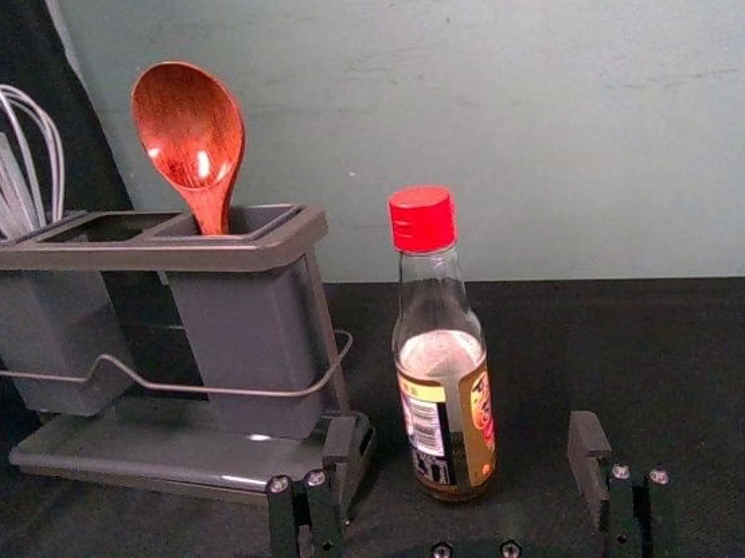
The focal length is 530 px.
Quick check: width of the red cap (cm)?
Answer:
2.8 centimetres.
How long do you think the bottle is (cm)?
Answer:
16.6 centimetres.
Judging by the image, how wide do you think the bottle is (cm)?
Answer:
4.4 centimetres.
